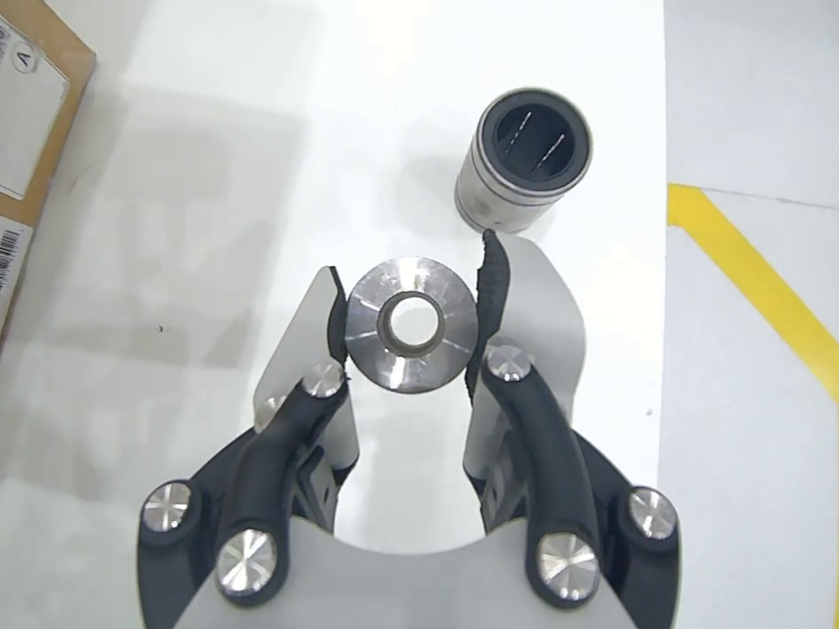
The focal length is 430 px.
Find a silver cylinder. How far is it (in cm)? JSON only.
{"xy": [530, 149], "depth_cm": 21.9}
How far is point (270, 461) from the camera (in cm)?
7.4
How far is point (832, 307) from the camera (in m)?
0.880
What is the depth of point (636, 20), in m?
0.274
